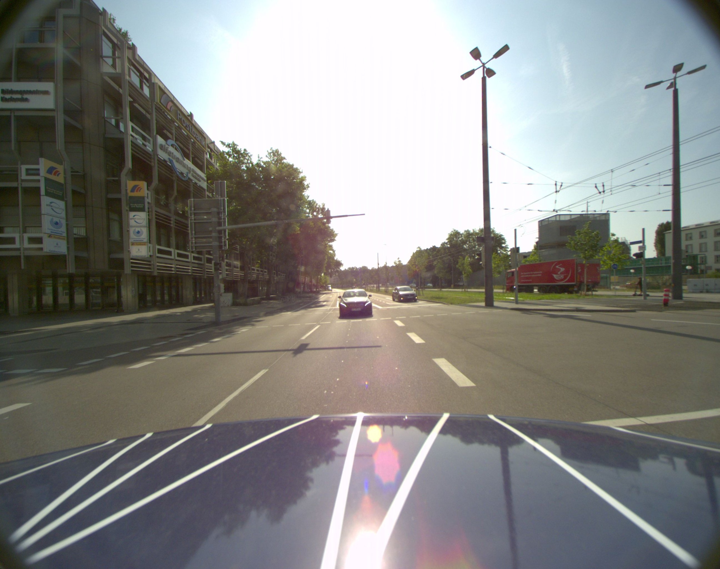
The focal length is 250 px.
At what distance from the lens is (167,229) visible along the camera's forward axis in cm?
2266

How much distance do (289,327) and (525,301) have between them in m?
16.4

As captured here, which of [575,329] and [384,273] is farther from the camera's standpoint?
[384,273]

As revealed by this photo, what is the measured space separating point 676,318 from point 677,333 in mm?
3800

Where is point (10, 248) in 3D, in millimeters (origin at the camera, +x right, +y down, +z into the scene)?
(-20358, -2248, 14668)

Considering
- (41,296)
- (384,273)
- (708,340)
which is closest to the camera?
(708,340)

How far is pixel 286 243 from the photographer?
109ft

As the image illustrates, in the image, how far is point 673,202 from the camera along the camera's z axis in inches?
640

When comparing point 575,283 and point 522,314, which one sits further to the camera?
point 575,283

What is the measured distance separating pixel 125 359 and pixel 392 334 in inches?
311

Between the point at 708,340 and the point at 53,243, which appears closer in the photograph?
the point at 708,340

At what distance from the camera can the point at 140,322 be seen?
47.0 ft

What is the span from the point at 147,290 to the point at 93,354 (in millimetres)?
21132

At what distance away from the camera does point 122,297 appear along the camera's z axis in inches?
898

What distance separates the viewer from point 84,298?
2247 centimetres

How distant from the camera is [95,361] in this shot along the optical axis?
22.8 ft

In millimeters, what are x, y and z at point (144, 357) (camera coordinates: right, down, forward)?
(-6133, 1987, 7150)

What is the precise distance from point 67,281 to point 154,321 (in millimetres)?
17055

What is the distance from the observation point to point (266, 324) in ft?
43.3

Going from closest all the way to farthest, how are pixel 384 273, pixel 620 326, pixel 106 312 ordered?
pixel 620 326, pixel 106 312, pixel 384 273

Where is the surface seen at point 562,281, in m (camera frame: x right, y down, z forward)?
(20.46, -0.55, 25.72)

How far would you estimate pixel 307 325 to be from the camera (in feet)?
39.0

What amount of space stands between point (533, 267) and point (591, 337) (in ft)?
87.1
